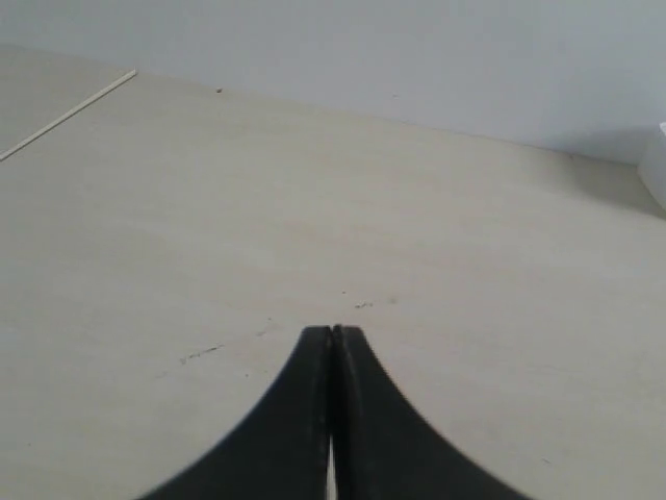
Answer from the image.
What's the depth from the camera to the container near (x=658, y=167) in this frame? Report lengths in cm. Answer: Estimated at 58 centimeters.
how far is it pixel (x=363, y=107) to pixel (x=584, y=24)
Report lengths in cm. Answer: I get 26 centimeters.
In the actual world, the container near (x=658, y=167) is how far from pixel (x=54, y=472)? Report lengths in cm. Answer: Around 63 centimeters.
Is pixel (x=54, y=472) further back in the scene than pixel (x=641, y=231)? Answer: No.
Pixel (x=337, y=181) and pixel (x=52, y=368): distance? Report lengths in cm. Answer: I get 30 centimeters.
